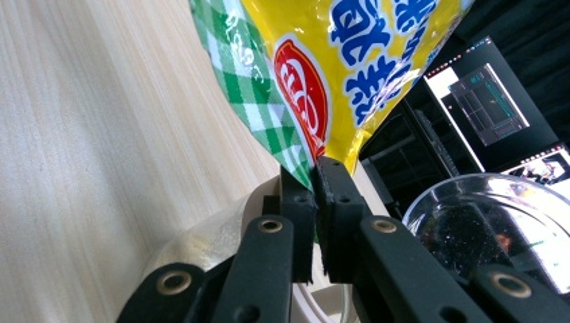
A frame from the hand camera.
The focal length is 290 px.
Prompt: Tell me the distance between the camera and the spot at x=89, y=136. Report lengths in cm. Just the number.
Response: 16.8

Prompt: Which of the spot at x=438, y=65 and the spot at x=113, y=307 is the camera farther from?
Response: spot at x=438, y=65

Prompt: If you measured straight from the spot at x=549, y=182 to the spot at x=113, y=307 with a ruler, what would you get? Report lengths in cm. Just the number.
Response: 195.1

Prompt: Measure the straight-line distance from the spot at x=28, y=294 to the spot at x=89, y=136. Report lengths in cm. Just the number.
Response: 8.6

